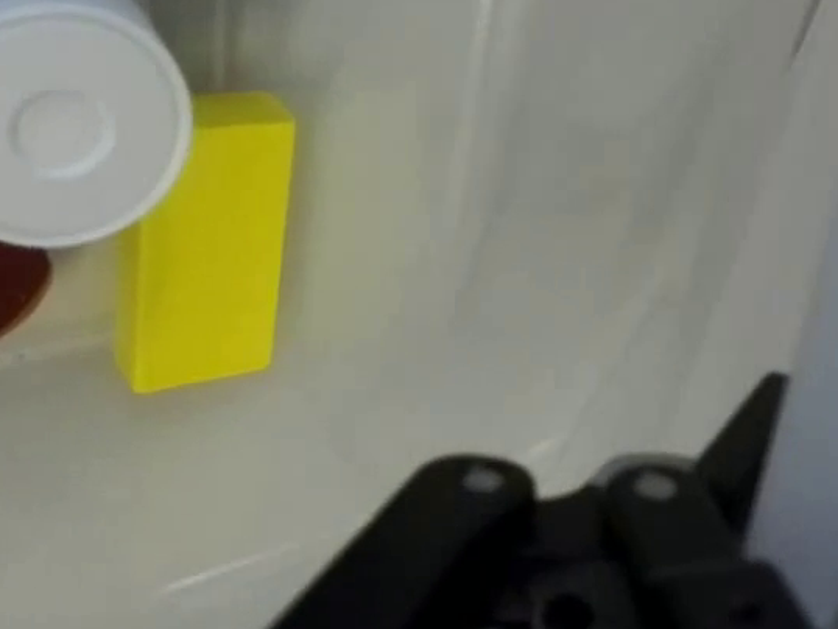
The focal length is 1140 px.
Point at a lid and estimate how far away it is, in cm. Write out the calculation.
Pixel: (50, 128)
Opposite edges: (3, 22), (101, 238)
Apparent size = sqrt((101 - 3)^2 + (238 - 22)^2) = 237 px
Physical size ≈ 3.5 cm
Distance = focal length * physical size / apparent size = 1140 * 3.5 / 237 = 16.8 cm
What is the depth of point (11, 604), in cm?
26.8
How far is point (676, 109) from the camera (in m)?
0.292
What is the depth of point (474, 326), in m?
0.296
